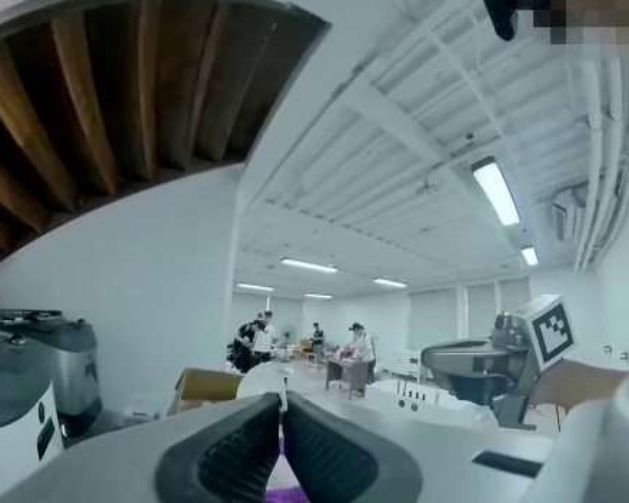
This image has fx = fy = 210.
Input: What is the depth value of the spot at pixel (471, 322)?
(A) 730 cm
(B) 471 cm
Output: (B)
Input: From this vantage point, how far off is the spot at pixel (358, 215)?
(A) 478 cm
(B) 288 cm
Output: (B)
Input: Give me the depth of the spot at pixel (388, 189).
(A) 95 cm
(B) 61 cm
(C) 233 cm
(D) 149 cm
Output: (C)
